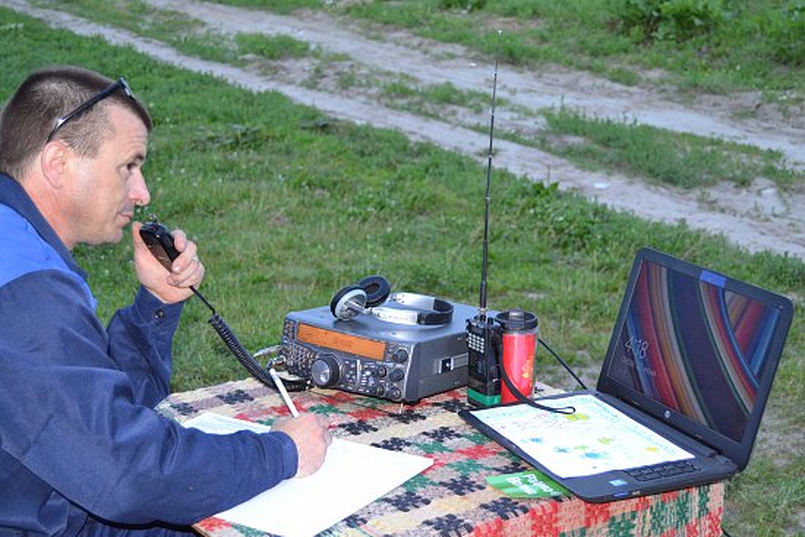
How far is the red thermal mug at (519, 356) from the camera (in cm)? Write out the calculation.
Edges: (512, 309), (516, 402)
Real size ~ 27.6 cm
Size in the image = sqrt((516 - 512)**2 + (402 - 309)**2) = 93 px
Focal length ~ 1190 px
Distance = focal length * real size / size in the image = 1190 * 27.6 / 93 = 353.2 cm
